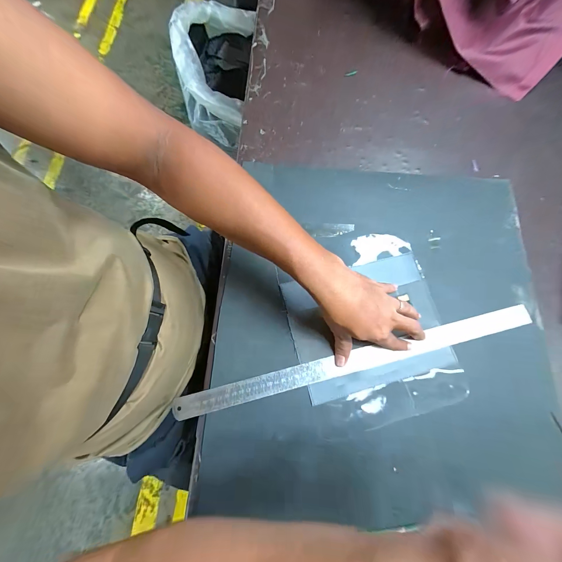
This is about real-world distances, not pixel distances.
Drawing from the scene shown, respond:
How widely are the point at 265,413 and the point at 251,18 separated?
1242mm

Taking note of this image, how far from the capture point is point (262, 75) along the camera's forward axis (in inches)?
20.77

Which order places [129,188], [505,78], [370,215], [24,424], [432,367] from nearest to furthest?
[24,424] → [432,367] → [370,215] → [505,78] → [129,188]

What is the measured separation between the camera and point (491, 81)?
1.664 ft

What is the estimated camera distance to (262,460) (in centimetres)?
32.5

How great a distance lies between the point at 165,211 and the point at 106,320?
1.195 metres

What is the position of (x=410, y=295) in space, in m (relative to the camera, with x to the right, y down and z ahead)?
(0.199, 0.023, 0.389)

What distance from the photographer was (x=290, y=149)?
1.541 feet

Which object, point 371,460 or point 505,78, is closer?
point 371,460

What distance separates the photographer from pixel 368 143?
1.547 ft

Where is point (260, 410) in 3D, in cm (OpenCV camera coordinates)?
(-2.8, 17.7, 34.5)

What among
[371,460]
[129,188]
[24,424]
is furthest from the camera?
[129,188]

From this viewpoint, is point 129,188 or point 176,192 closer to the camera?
point 176,192

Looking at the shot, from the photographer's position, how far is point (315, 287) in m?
0.276

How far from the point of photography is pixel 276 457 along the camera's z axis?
12.76 inches

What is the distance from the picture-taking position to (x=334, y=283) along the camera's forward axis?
0.276m

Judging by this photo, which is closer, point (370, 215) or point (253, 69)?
point (370, 215)

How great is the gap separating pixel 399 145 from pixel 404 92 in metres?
0.138

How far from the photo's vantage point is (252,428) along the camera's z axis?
33.9 centimetres

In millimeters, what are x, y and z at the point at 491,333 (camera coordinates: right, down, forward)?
(310, 78, 372)

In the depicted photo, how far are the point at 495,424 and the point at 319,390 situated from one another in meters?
0.242

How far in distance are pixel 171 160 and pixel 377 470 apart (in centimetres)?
42.9

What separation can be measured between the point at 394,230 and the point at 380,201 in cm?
5.8
